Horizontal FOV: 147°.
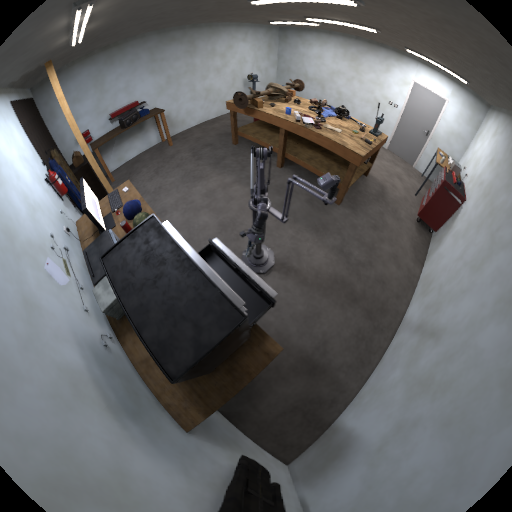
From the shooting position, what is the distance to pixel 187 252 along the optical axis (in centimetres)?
75.6

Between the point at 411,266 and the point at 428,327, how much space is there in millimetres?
1228

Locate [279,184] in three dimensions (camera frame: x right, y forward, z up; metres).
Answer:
(0.353, 2.851, 1.074)

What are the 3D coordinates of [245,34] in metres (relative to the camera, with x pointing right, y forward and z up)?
(-0.255, 2.655, 5.373)

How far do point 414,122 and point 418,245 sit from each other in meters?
3.049

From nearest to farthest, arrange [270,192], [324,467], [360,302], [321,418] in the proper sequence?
[324,467]
[321,418]
[360,302]
[270,192]

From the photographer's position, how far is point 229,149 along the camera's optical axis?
11.011ft

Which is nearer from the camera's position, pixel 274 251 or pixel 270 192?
pixel 274 251

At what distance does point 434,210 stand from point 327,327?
2.544 meters

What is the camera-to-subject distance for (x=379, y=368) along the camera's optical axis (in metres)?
1.539

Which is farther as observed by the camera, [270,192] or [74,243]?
[270,192]

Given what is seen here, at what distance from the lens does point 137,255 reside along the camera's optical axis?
28.00 inches

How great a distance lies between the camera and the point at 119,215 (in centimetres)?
154.3

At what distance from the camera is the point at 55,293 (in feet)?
2.170

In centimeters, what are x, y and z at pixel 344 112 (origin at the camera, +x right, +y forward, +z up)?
(134.8, 227.6, 218.6)

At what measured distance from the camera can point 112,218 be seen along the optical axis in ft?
4.955

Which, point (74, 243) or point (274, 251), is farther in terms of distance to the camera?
point (274, 251)

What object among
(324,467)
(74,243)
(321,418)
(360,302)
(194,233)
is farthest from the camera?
(194,233)

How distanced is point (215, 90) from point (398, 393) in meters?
6.074

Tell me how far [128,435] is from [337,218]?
293.1 cm

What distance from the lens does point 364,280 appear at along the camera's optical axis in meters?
2.105

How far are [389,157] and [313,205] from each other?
9.792 ft

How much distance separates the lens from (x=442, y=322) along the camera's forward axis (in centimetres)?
108.4
